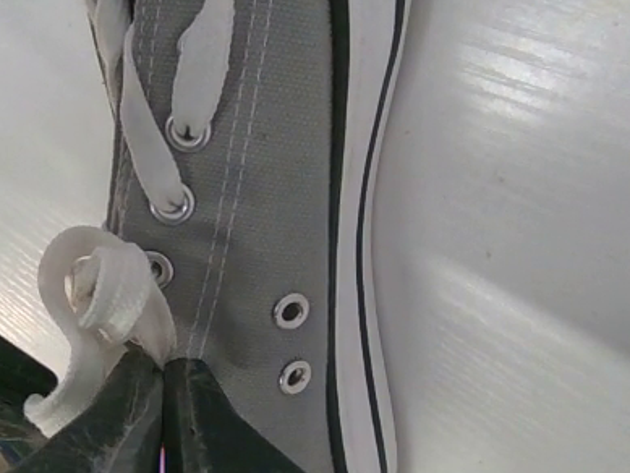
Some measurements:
Tell me the distance from the viewpoint to point x=8, y=123. Roughly is fine. Reply in plain English.
Answer:
Looks like 27 cm.
Farther one, point x=400, y=248 or point x=438, y=18? Reply in plain English.
Answer:
That would be point x=400, y=248.
Which of these two is further from the camera: point x=269, y=120, point x=368, y=460? Reply in plain English.
Answer:
Point x=368, y=460, I'd say.
Point x=392, y=144 — depth? Roughly is fine. Reply in plain English.
Answer:
I'd say 18 cm.
Checking: how far is point x=582, y=302 from point x=269, y=120? Roughly is fine. Reply in plain English.
Answer:
Just about 8 cm.
